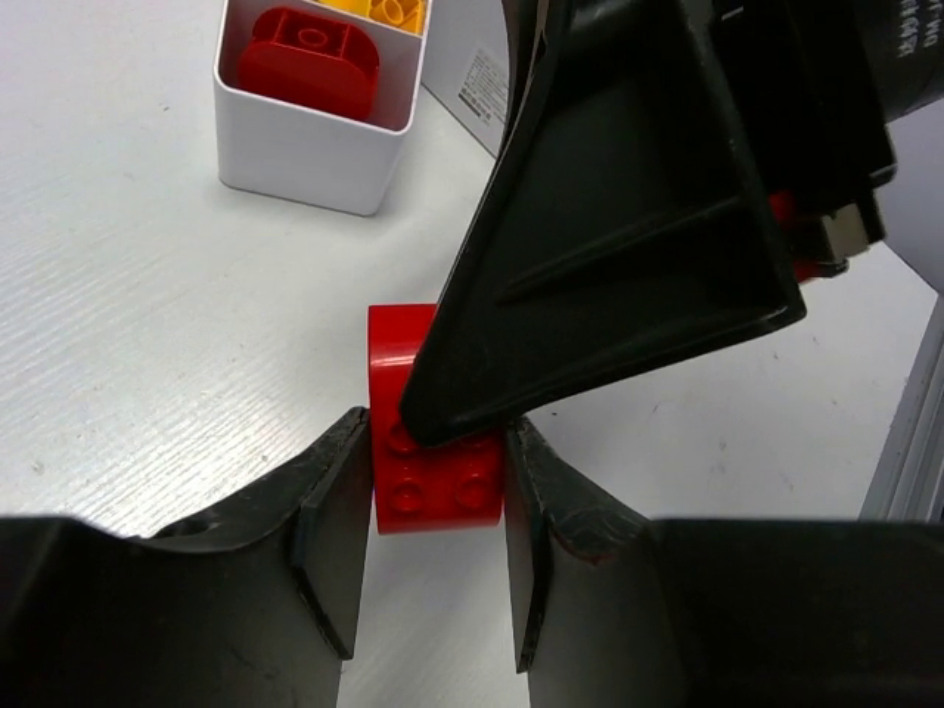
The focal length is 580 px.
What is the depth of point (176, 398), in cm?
26.7
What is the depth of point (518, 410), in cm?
12.4
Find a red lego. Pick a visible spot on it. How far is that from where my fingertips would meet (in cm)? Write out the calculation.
Where the fingertips would meet: at (440, 425), depth ≈ 14.9 cm
Red lego: at (306, 59), depth ≈ 26.3 cm
Ahead = object depth - fingertip depth = 26.3 - 14.9 = 11.4 cm
Right of the fingertips ≈ -6.6 cm
Down from the fingertips ≈ -15.4 cm
Total distance = √(ahead² + right² + down²) = √(11.4² + (-6.6)² + (-15.4)²) = 20.3 cm
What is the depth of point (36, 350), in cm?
25.5
